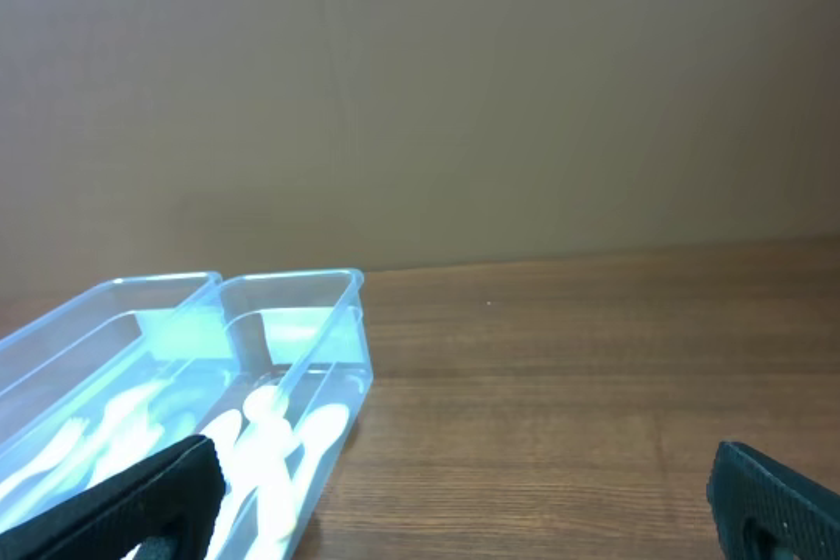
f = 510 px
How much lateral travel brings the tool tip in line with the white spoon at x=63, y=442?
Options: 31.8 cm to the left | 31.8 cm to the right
31.8 cm to the left
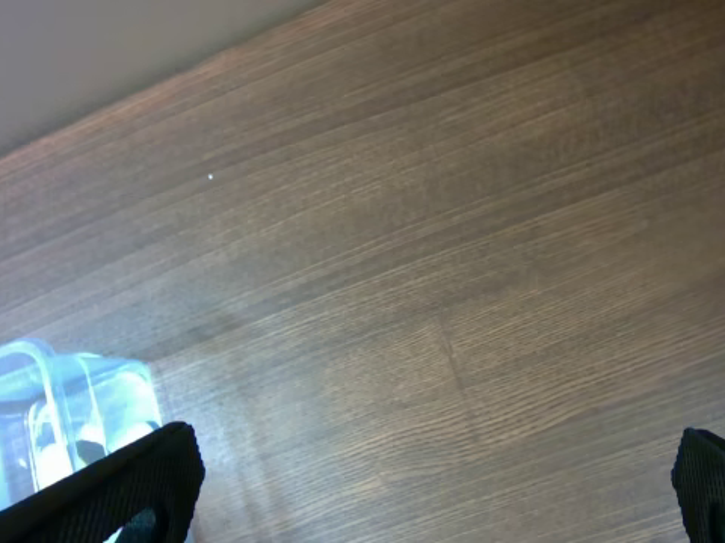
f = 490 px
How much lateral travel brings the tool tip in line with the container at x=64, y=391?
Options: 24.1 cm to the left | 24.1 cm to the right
24.1 cm to the left
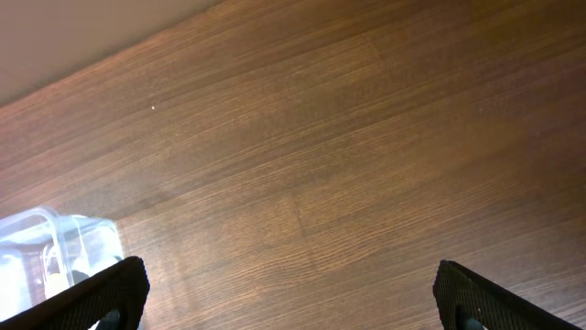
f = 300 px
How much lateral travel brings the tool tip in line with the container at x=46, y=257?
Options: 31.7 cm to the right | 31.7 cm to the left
31.7 cm to the left
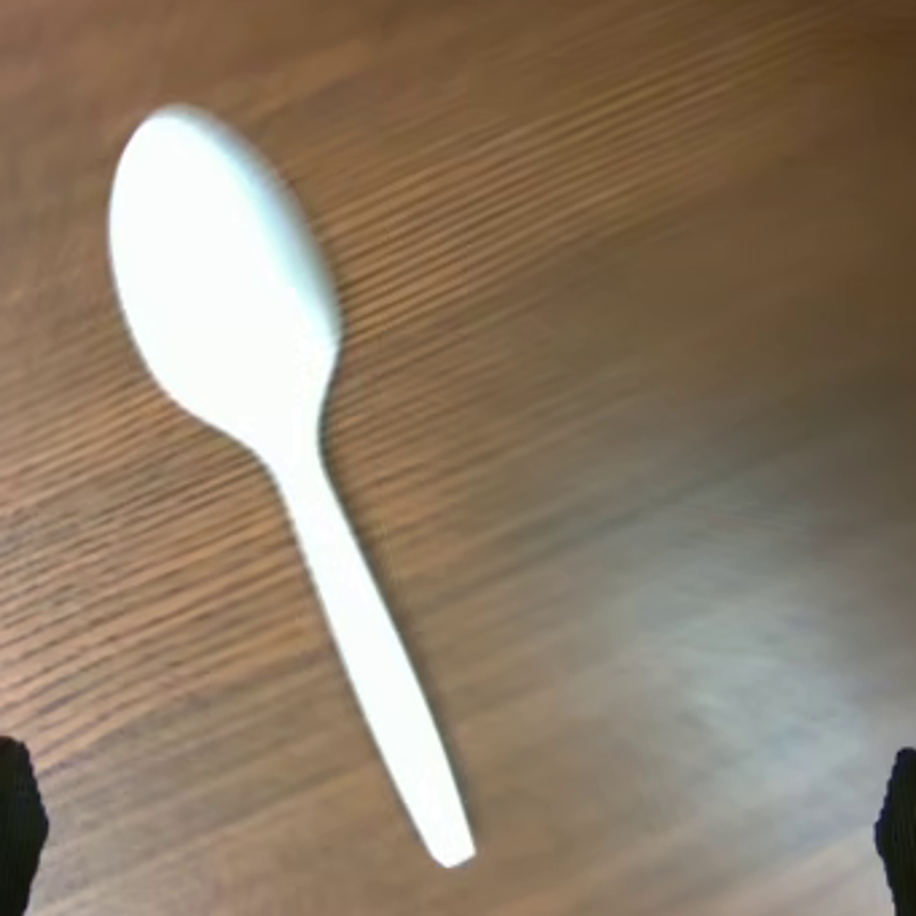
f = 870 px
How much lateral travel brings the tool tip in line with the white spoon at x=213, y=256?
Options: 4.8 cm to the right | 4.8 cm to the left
4.8 cm to the left
